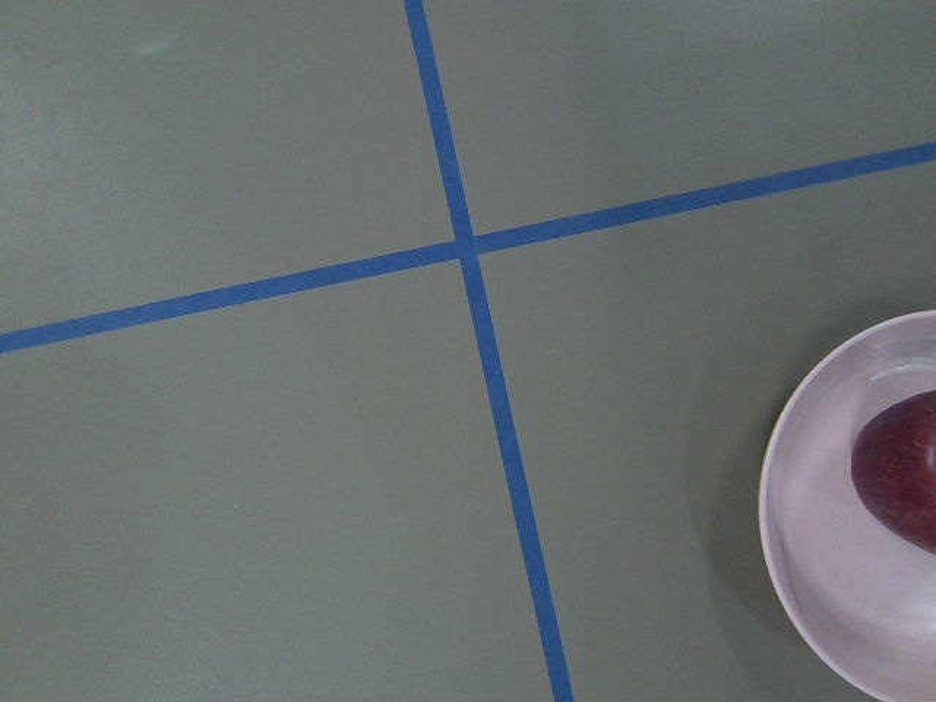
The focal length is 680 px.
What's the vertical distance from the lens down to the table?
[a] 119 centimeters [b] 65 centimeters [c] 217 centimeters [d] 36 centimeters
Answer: [d]
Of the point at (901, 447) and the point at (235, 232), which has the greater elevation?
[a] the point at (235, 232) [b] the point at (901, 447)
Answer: [b]
